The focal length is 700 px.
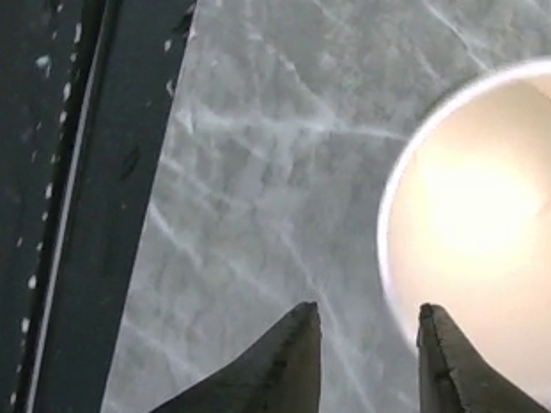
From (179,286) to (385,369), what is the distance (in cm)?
9.5

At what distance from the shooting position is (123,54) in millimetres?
282

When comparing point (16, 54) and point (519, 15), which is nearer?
point (519, 15)

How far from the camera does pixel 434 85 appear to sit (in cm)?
26.4

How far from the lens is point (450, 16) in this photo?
25.6 centimetres

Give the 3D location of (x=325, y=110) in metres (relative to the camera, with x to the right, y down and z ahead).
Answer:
(0.020, -0.037, 0.273)

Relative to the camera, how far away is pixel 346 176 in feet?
0.92

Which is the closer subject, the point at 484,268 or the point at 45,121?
the point at 484,268

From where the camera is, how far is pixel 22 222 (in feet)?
0.99

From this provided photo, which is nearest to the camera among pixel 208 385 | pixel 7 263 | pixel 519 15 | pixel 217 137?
pixel 208 385

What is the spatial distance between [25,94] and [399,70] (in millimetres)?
144

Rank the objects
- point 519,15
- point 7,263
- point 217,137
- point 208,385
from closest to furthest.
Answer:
point 208,385, point 519,15, point 217,137, point 7,263

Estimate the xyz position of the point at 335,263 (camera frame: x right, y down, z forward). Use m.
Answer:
(0.025, 0.024, 0.290)

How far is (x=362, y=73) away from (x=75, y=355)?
0.580 ft

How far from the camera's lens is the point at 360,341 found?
0.976 ft

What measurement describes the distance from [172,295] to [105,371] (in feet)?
0.17

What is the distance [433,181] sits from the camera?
25.8 centimetres

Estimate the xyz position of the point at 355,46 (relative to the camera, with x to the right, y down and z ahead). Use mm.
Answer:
(30, -60, 265)

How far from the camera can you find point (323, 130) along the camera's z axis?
27.5 cm

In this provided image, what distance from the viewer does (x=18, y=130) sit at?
0.959 feet

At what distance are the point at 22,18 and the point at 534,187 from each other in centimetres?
20.3

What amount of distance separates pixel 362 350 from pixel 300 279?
4.2cm

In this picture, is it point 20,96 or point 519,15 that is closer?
point 519,15
